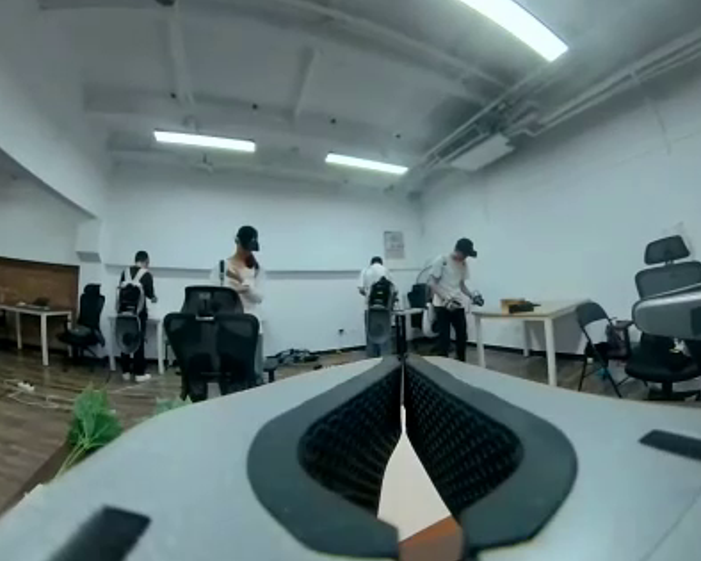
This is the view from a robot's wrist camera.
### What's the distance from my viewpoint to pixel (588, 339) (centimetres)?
169.8 centimetres

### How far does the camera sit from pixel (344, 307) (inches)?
184.7 inches

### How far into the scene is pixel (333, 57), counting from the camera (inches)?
87.2 inches

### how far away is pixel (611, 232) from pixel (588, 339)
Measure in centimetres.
133.3 centimetres

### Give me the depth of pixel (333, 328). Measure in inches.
182.2 inches

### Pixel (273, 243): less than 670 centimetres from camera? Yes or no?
Yes

